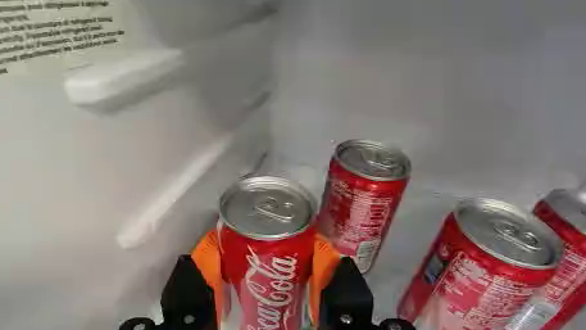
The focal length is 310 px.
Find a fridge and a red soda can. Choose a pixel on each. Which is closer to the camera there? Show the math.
Fridge: pixel (85, 49), depth ≈ 12.0 cm
Red soda can: pixel (267, 212), depth ≈ 16.2 cm
Comparison: 12.0 < 16.2
Closer to the camera: fridge
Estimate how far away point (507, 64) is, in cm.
29.9
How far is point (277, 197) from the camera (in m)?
0.172
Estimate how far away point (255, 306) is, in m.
0.176
